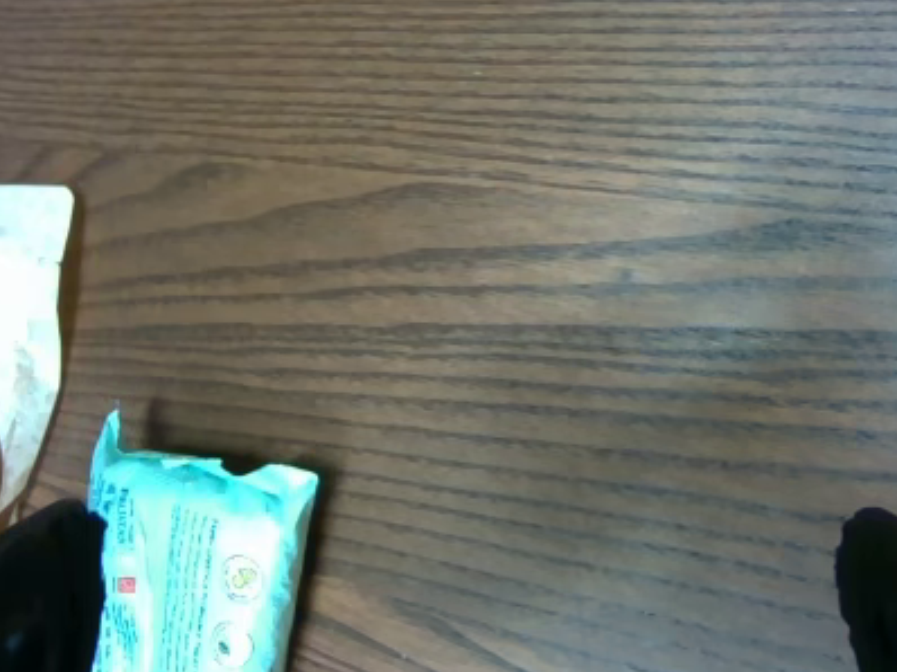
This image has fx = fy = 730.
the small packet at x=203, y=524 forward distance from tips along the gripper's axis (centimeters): 8
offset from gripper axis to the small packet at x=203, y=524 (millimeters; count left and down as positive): 80, 76
